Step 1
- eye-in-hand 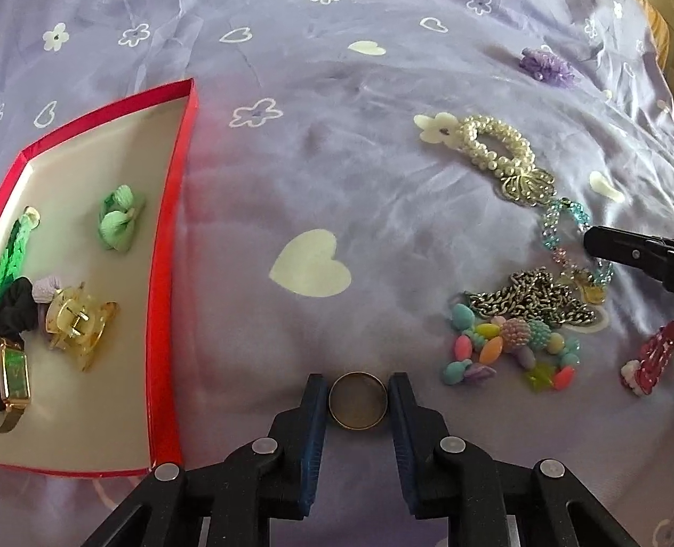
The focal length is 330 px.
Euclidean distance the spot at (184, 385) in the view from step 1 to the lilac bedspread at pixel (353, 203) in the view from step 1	0.124 m
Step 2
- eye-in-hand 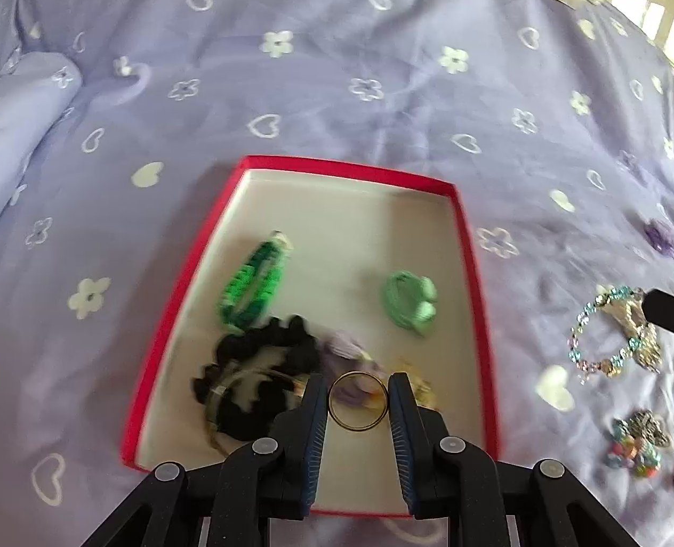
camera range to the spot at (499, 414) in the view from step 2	0.185 m
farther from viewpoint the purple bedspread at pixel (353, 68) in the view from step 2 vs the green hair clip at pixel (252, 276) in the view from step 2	the purple bedspread
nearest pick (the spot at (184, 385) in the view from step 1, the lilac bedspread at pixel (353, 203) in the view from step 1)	the spot at (184, 385) in the view from step 1
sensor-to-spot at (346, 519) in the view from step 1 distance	0.091 m
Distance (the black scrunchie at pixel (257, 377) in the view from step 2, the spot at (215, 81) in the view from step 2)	0.386 m
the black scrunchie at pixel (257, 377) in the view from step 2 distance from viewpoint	0.188 m
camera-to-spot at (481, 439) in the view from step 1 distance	0.104 m
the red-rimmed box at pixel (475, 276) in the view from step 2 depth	0.233 m
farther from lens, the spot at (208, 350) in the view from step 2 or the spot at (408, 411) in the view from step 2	the spot at (208, 350) in the view from step 2
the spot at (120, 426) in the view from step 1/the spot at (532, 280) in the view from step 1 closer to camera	the spot at (120, 426) in the view from step 1
